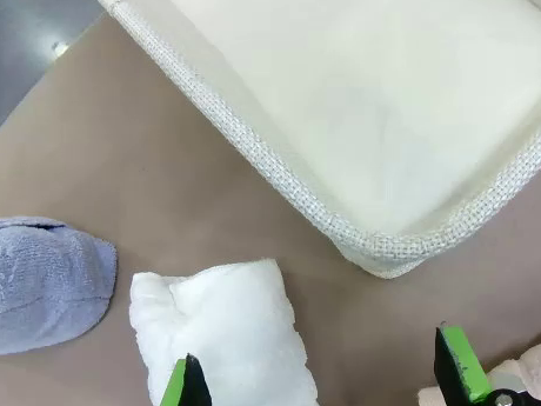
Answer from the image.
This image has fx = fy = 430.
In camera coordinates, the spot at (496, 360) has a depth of 8 in.
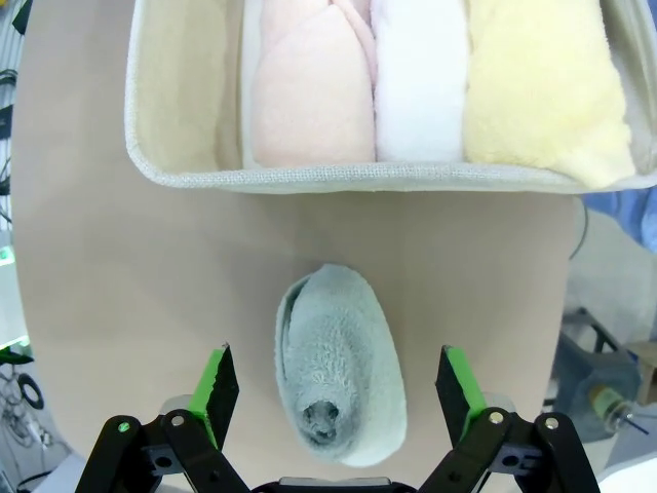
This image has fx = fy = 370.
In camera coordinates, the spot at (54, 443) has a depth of 64 in.
